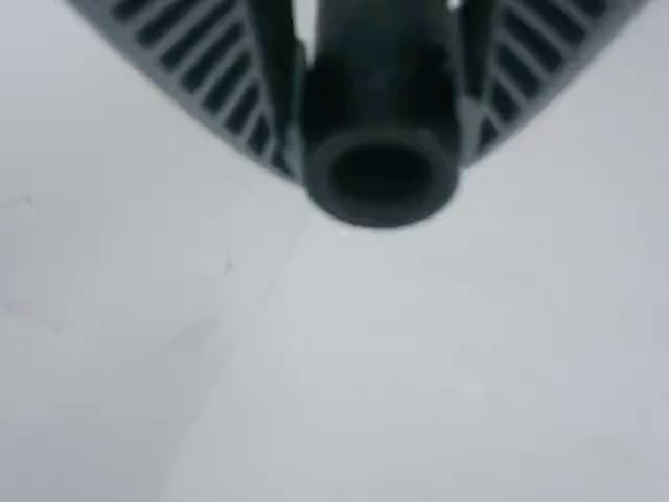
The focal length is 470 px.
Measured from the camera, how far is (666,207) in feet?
0.52

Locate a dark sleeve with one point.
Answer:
(381, 116)
